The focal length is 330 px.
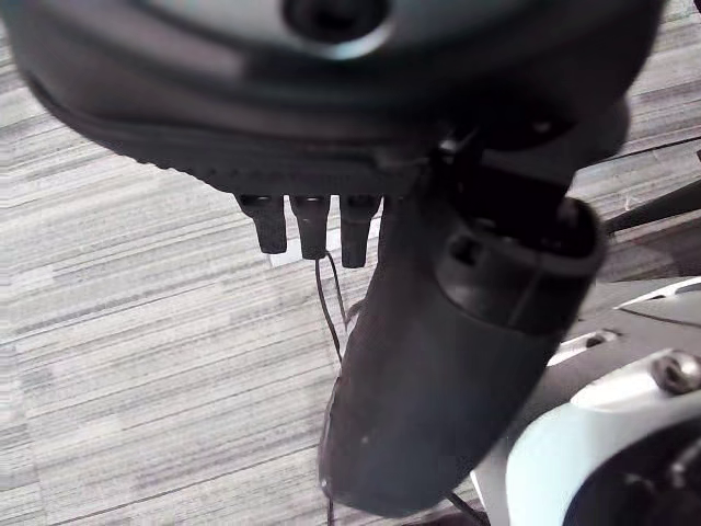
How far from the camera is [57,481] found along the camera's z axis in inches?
21.70

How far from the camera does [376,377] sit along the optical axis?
72 millimetres

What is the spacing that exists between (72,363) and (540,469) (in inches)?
29.71

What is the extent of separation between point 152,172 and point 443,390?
0.744 m

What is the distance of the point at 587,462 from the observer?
66 millimetres

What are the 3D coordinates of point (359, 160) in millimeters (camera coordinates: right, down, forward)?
(1, -19, 55)

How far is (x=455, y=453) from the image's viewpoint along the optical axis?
0.071 metres

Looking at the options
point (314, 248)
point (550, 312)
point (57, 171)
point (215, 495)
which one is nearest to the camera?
point (550, 312)

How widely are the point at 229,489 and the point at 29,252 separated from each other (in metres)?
0.579

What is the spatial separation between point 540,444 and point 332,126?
79mm

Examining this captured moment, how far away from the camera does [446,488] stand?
0.084 m

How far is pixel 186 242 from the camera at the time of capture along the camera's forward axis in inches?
24.45

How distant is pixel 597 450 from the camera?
65 millimetres

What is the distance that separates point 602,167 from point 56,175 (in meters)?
1.072

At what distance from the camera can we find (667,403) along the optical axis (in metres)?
0.062

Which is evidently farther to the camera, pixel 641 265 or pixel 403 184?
pixel 641 265

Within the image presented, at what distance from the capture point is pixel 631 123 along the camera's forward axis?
64.6cm

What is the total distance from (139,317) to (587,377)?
0.685m

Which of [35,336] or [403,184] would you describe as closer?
[403,184]

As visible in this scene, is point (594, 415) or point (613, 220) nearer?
point (594, 415)

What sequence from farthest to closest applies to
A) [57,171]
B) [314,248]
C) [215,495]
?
[57,171] → [215,495] → [314,248]

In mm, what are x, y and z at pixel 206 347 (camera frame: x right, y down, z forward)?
(-261, 133, 590)

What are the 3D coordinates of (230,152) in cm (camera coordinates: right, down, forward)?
(-2.0, -2.0, 5.3)
